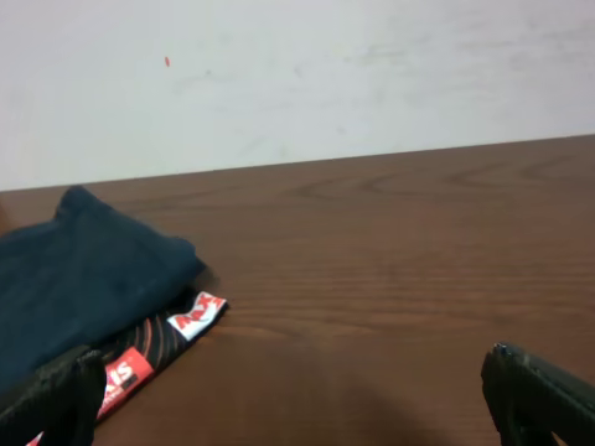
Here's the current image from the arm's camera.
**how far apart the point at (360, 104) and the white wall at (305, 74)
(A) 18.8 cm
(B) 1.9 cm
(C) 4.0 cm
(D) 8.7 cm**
(D) 8.7 cm

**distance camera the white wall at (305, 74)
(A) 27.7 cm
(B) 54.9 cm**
(B) 54.9 cm

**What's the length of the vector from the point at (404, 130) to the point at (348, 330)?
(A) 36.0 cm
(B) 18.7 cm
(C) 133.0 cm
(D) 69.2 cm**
(A) 36.0 cm

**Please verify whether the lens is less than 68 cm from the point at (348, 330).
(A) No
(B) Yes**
(B) Yes

